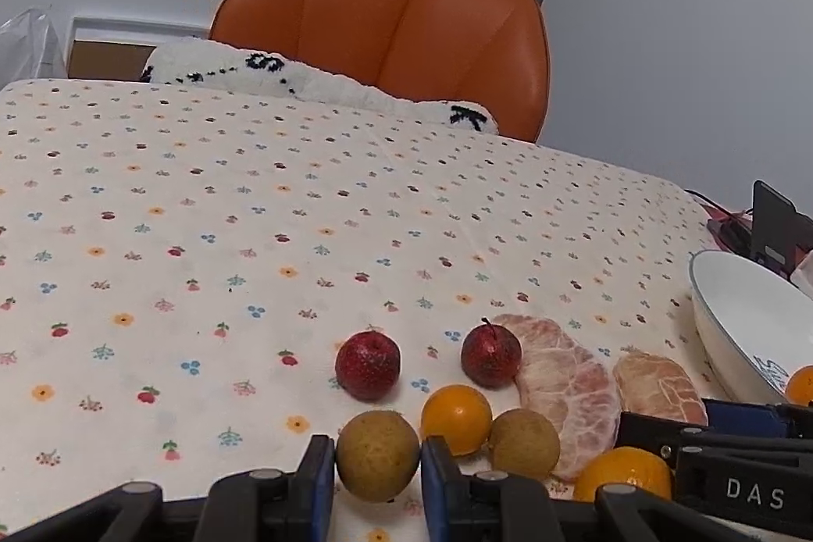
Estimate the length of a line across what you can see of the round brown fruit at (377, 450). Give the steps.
True size ≈ 2.5 cm
Edge pixels: (377, 410), (377, 503)
Size in the image = 503 - 410 = 93 px
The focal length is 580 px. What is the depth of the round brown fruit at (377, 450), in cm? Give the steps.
Depth = focal length × true size / size in the image = 580 × 2.5 / 93 = 15.6 cm
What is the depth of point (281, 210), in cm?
30.6
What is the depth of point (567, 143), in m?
1.53
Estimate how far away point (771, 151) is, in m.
0.93
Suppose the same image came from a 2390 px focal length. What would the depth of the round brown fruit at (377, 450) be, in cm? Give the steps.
Depth = focal length × true size / size in the image = 2390 × 2.5 / 93 = 64.2 cm
